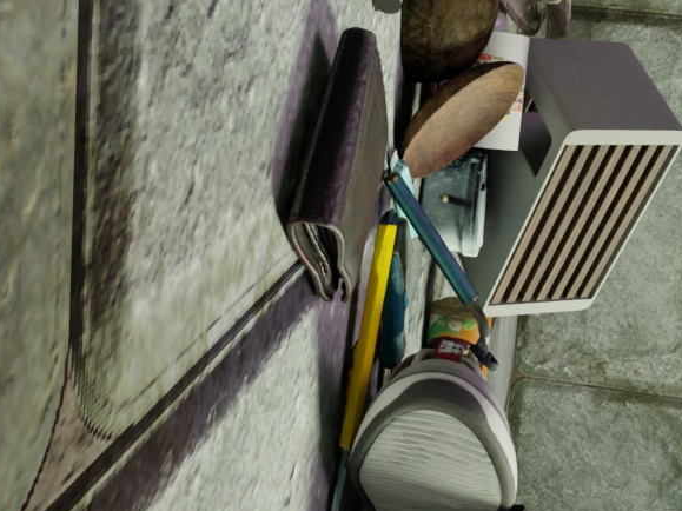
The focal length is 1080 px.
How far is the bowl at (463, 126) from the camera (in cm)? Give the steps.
Edges: (406, 164), (519, 64)
Real span across the line of sight ≈ 10.7 cm
Span in the image = √((519 - 406)² + (164 - 64)²) = 151 px
Distance = focal length · real span / span in the image = 1080 · 10.7 / 151 = 76.5 cm
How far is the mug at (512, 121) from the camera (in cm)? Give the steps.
Edges: (505, 31), (495, 150)
Real span across the line of sight ≈ 9.5 cm
Span in the image = √((505 - 495)² + (150 - 31)²) = 119 px
Distance = focal length · real span / span in the image = 1080 · 9.5 / 119 = 86.2 cm
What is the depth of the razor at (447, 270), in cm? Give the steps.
Edges: (394, 169), (496, 365)
Real span across the line of sight ≈ 14.5 cm
Span in the image = √((496 - 394)² + (365 - 169)²) = 221 px
Distance = focal length · real span / span in the image = 1080 · 14.5 / 221 = 70.9 cm
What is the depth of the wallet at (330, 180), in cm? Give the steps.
Edges: (379, 51), (312, 283)
Real span across the line of sight ≈ 11.8 cm
Span in the image = √((379 - 312)² + (283 - 51)²) = 241 px
Distance = focal length · real span / span in the image = 1080 · 11.8 / 241 = 52.9 cm
